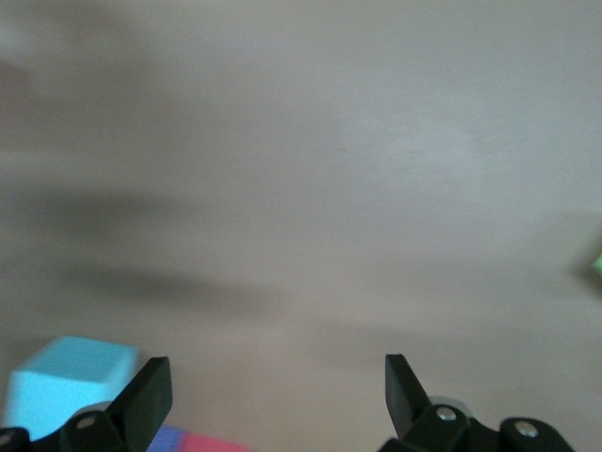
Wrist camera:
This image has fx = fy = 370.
Is pixel (229, 314) at less than 100mm from the camera?

no

For this image, determine the depth of pixel (310, 122). Report lengths in millimeters. Roughly is fine. Just the number.

301

what is distance of pixel (200, 256) to the camera
Report lengths in millimeters. Roughly is fine. Just the number.

310

Distance of pixel (98, 157) from the lens? Report lengths in millimeters. Roughly is fine. Just the number.

293

Guess how far pixel (301, 201) is from the lens. Report lengths in millimeters. Roughly is fine. Just the number.

310

what depth is pixel (1, 229) at
Report lengths in millimeters. Roughly is fine. Just the number.

296

How far is pixel (334, 81) from where the picture was taken? Report lengths in millimeters. Roughly is fine. Just the number.

298

